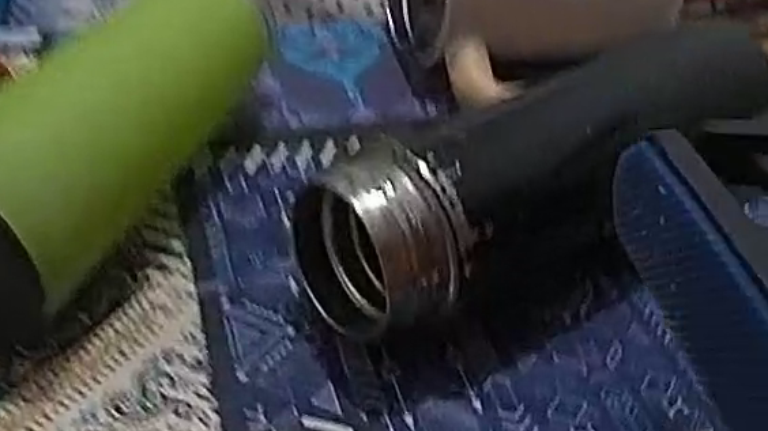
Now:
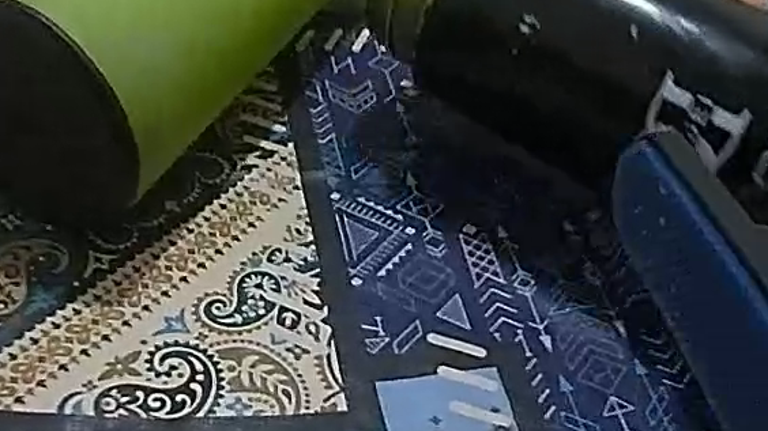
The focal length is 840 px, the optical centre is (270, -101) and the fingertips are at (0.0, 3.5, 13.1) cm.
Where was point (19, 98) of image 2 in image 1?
out of view
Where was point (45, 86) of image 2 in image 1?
out of view
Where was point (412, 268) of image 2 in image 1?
[291, 362]
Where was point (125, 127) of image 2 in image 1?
[32, 266]
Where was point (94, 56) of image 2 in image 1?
[1, 208]
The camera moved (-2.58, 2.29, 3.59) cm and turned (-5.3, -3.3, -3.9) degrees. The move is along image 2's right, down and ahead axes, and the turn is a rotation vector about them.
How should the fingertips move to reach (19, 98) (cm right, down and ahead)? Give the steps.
Match in image 1: out of view, so can't triangulate
Depth ≈ 18.4 cm
Right of the camera ≈ -5.8 cm
Down from the camera ≈ 4.6 cm
Offset = (right, down, depth) - fingertips = (-5.8, 4.6, 18.4) - (0.0, 3.5, 13.1) = (-5.8, 1.1, 5.3) cm
Would closing now pinch that exact spot? no
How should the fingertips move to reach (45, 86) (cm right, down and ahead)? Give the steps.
Match in image 1: out of view, so can't triangulate
Depth ≈ 17.9 cm
Right of the camera ≈ -5.0 cm
Down from the camera ≈ 4.2 cm
Offset = (right, down, depth) - fingertips = (-5.0, 4.2, 17.9) - (0.0, 3.5, 13.1) = (-5.0, 0.7, 4.8) cm
Would closing now pinch that exact spot? no
